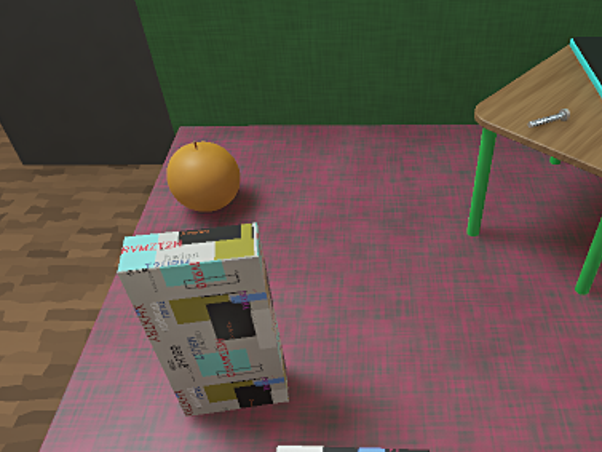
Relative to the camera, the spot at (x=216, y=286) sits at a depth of 39.0 cm.
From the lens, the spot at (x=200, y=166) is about 65.7 cm away.
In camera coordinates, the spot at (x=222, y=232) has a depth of 39.7 cm.
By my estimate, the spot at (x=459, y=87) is 78.3 cm from the camera.
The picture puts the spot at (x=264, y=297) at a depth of 40.1 cm.
